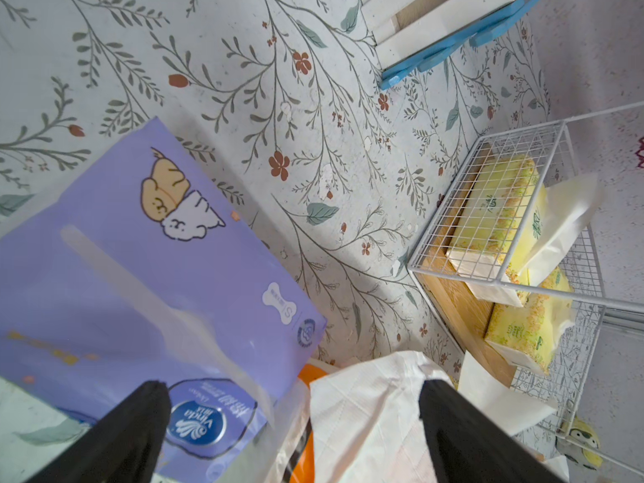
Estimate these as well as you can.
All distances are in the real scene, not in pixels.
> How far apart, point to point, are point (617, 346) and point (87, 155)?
Roughly 1.126 metres in a straight line.
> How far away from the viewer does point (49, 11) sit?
Approximately 0.121 metres.
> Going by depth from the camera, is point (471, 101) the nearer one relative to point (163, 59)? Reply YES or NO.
NO
